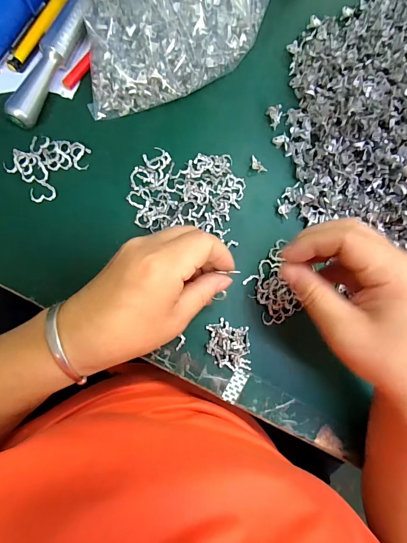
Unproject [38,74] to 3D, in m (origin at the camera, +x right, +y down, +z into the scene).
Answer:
(-0.128, -0.153, 0.253)

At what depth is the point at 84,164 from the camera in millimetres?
270

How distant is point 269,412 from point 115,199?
0.715 feet

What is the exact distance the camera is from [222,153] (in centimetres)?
28.4

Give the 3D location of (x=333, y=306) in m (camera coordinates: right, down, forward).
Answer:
(0.079, 0.021, 0.198)

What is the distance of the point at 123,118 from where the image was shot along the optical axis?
275 millimetres

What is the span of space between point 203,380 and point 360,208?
195mm

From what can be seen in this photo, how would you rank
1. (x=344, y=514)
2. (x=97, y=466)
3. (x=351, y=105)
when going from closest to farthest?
1. (x=97, y=466)
2. (x=344, y=514)
3. (x=351, y=105)

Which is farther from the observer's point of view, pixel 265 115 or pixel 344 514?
pixel 265 115

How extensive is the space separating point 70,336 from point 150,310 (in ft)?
0.16

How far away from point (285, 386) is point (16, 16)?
14.60 inches

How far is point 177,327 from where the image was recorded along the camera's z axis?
210 millimetres

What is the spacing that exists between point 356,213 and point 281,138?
0.300 feet

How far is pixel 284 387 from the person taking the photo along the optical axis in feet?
0.91

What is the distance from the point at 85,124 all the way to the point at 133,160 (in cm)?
5.0

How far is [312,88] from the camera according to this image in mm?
278

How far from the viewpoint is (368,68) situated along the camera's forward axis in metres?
0.26

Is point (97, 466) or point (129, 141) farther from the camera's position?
point (129, 141)

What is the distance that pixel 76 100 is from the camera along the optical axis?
0.28 metres

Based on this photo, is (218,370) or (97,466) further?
(218,370)

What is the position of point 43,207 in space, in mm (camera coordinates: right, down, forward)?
(-130, -52, 265)

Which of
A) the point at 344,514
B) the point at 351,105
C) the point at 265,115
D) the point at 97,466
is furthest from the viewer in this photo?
the point at 265,115

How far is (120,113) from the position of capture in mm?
273
